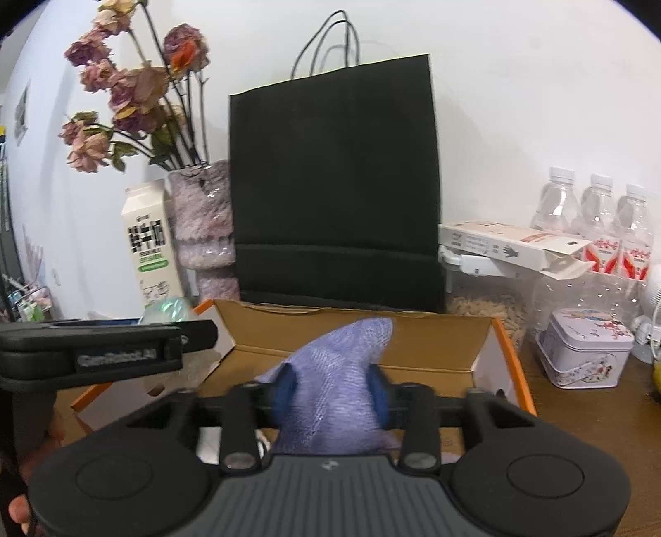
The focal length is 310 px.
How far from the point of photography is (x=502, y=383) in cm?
21.5

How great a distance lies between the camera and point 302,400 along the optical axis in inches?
4.27

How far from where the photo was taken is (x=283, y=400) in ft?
0.322

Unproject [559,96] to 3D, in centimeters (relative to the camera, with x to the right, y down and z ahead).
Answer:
(29.4, -26.1, 24.7)

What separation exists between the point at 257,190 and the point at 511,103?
34.6 centimetres

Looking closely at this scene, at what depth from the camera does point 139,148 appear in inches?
15.36

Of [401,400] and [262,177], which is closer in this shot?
[401,400]

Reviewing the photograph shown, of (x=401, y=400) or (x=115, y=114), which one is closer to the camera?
(x=401, y=400)

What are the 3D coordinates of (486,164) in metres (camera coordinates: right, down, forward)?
(0.198, -0.172, 0.332)

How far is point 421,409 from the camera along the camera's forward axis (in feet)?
0.262

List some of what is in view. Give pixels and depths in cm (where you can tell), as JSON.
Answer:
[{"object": "clear container", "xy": [491, 298]}, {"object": "flat carton", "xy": [512, 243], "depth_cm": 24.2}, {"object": "tin", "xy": [587, 347], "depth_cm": 23.1}]

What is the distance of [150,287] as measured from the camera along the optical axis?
0.421m

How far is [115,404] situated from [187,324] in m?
0.151

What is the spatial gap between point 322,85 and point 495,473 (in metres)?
0.348

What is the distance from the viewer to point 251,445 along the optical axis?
0.062m

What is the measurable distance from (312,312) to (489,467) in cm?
28.7

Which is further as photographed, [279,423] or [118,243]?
[118,243]

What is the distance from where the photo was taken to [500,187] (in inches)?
13.26
